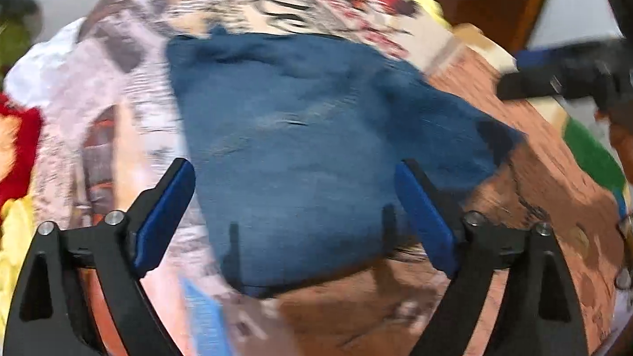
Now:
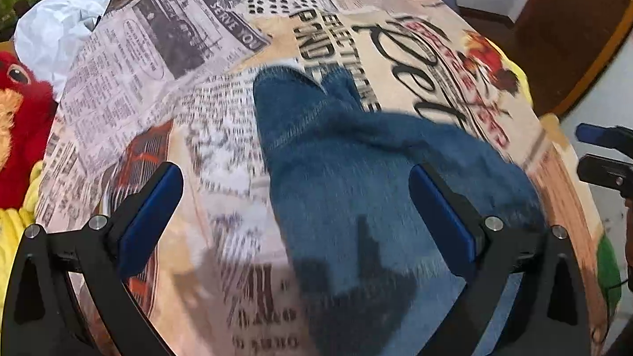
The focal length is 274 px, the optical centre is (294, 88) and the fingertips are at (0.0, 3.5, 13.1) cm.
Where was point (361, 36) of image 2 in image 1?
[248, 6]
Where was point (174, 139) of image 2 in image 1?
[121, 107]
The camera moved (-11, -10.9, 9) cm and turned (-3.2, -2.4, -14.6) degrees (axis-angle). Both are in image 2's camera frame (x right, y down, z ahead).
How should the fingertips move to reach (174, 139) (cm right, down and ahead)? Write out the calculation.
In image 1: (121, 107)
Lens distortion: too large to triangulate
Depth by eye ≈ 26.3 cm
Right of the camera ≈ -12.5 cm
Down from the camera ≈ 5.3 cm
From the fingertips = (right, down, depth) − fingertips = (-12.5, 5.3, 26.3) − (0.0, 3.5, 13.1) = (-12.5, 1.8, 13.2) cm
If I closed now, would that point be between the fingertips? no
